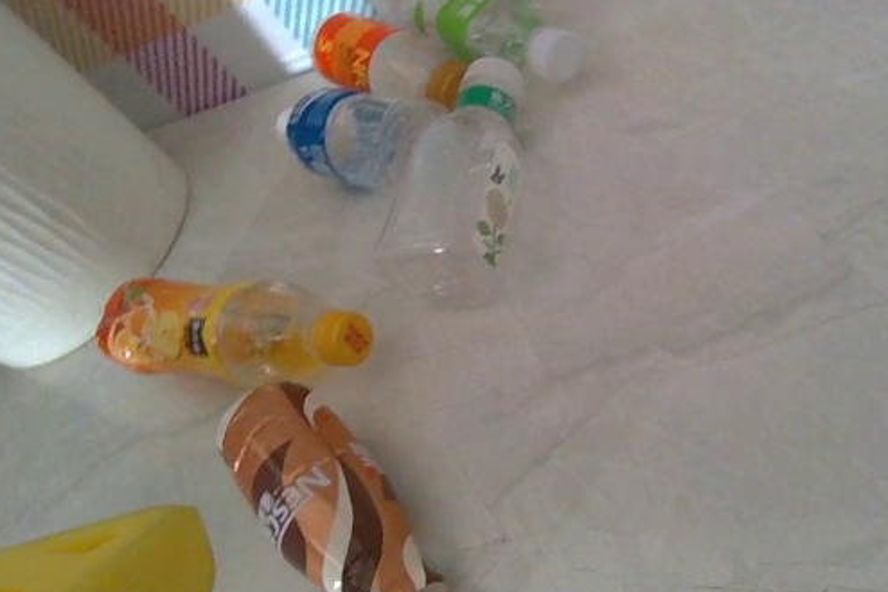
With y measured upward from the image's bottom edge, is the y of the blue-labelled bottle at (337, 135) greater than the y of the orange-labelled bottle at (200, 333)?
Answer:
yes
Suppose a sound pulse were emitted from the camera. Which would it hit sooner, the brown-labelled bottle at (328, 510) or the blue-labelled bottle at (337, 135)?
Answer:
the brown-labelled bottle
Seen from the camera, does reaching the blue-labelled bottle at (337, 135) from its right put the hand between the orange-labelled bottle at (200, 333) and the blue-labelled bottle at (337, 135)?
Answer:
no
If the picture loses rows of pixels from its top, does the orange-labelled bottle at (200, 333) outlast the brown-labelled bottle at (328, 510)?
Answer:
no
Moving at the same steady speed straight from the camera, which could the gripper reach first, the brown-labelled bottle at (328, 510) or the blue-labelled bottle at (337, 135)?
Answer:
the brown-labelled bottle
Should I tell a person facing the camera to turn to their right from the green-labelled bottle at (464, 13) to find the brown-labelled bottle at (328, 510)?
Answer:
yes
